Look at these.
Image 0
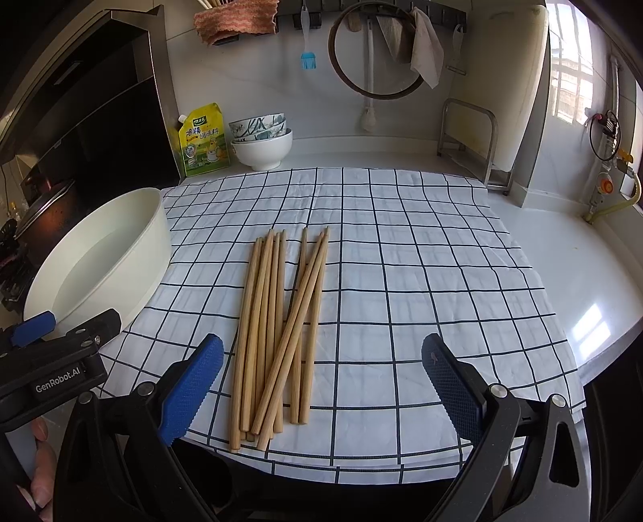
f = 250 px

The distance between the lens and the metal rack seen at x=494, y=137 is three hundred seventeen millimetres.
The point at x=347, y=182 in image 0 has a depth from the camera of four hundred eight millimetres.
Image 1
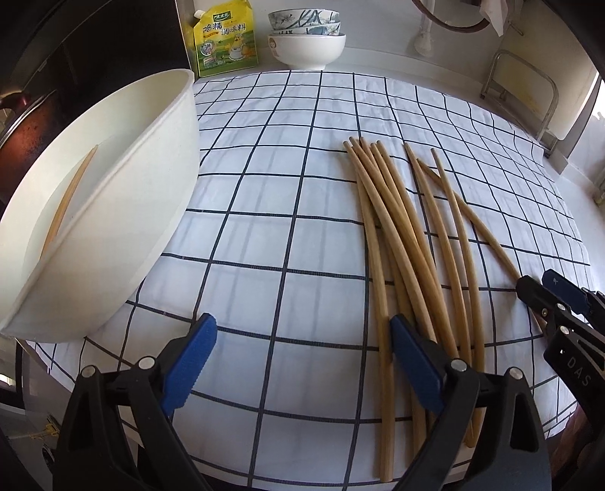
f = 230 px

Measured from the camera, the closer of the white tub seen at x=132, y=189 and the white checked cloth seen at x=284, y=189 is the white tub.
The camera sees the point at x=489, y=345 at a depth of one hundred three millimetres.
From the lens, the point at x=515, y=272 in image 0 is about two hundred forty-seven millimetres away.
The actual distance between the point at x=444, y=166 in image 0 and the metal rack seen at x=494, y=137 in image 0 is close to one hundred eighty-one millimetres.
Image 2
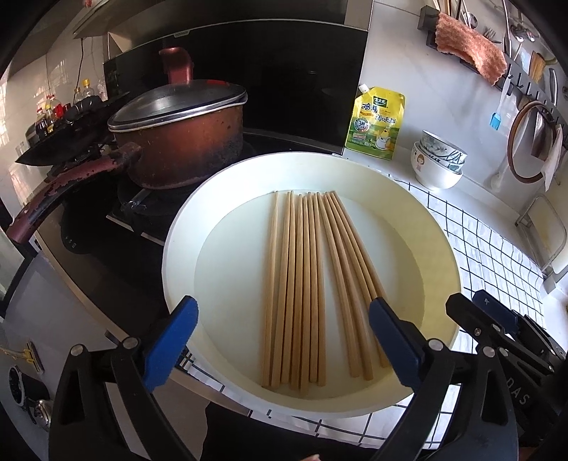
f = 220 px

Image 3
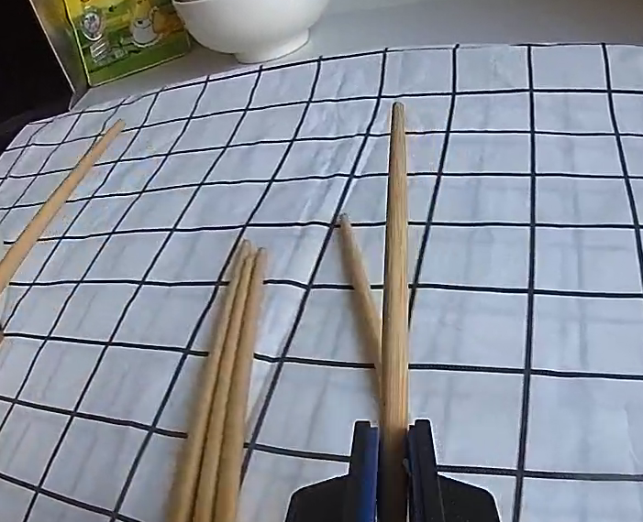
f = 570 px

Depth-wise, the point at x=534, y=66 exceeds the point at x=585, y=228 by eighty-three millimetres.
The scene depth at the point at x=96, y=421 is two hundred twenty-four millimetres.
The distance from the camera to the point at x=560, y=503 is one hundred forty-nine millimetres.
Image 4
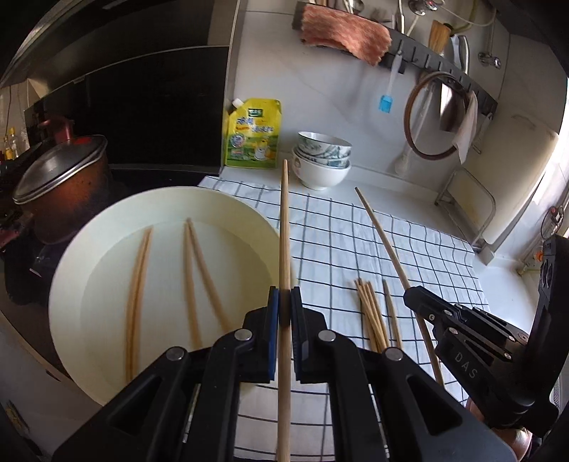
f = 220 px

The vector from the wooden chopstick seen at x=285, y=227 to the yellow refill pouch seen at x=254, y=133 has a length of four hundred twelve millimetres.
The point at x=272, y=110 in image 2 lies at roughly four hundred forty-six millimetres from the camera.
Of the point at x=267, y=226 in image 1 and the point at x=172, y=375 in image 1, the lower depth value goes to the point at x=172, y=375 in image 1.
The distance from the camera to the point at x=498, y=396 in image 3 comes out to one hundred eighty-three millimetres.
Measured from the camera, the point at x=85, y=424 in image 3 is two hundred twenty-four millimetres away.
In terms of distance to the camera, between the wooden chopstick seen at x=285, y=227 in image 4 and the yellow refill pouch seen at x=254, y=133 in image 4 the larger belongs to the yellow refill pouch.
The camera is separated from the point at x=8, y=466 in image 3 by two hundred eighteen millimetres.
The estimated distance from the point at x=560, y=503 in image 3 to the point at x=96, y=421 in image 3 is one hundred eighty-seven millimetres.
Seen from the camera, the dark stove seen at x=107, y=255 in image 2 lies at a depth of two hundred thirty-six millimetres.
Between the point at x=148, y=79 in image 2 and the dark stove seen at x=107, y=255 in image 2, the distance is five hundred fifty millimetres.
